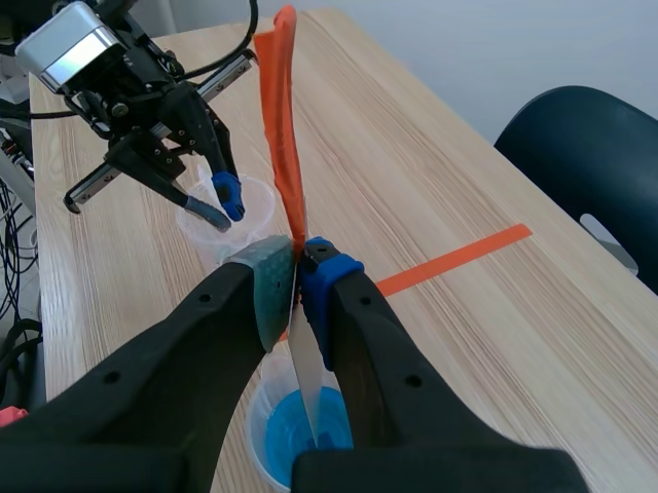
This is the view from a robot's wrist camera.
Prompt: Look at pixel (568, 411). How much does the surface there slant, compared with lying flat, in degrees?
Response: 0 deg

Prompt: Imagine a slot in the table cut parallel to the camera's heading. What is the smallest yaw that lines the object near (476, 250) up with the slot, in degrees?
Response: 66 deg

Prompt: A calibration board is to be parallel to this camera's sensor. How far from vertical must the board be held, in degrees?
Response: 54 deg

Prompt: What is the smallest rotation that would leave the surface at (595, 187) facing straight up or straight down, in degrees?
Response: 70 deg

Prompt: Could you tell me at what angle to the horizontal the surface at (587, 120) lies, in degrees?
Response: 46 deg

